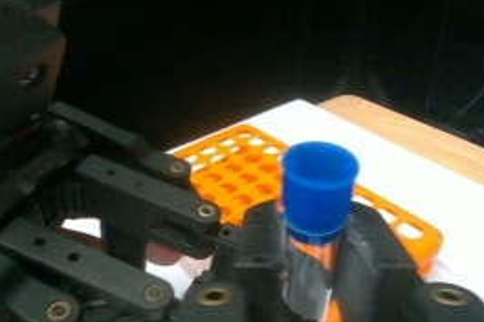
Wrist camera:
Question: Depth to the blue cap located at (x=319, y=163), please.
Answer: 2.9 inches

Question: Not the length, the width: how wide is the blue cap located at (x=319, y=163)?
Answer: 0.5 inches

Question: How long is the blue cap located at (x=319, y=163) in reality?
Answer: 0.8 inches

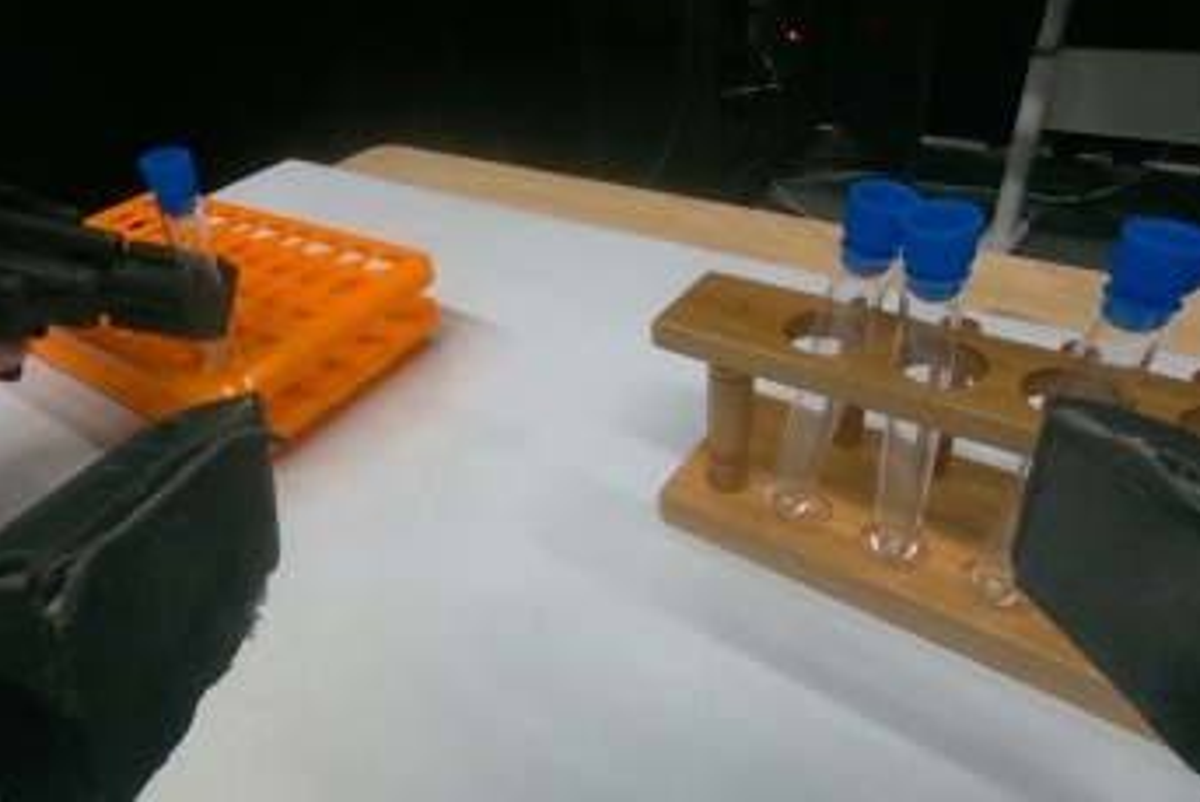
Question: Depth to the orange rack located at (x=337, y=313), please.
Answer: 12.7 inches

